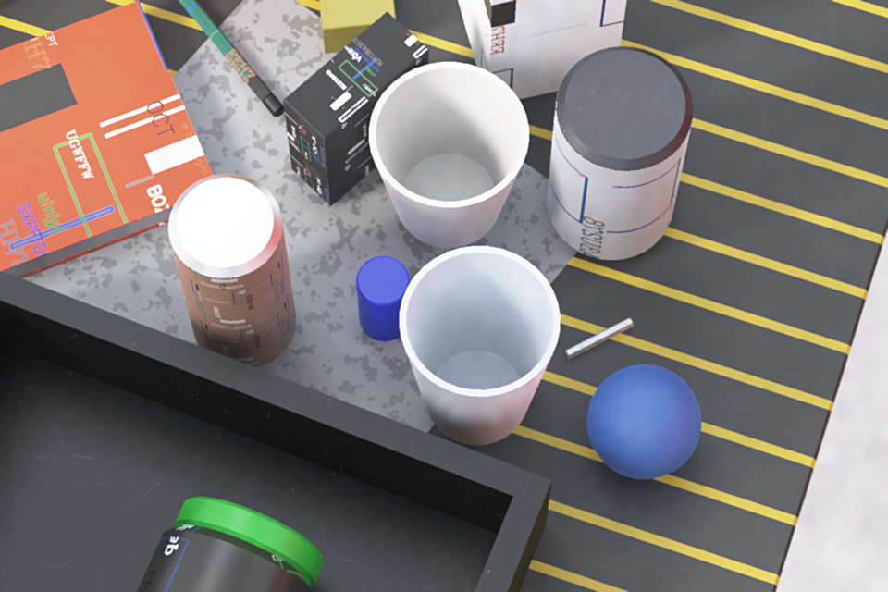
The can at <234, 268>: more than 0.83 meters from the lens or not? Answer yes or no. yes
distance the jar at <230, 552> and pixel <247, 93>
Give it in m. 0.3 meters
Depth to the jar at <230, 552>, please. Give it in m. 1.2 meters
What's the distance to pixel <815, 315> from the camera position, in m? 1.3 meters
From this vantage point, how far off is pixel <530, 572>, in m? 1.3 meters
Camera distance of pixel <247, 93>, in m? 1.4 meters
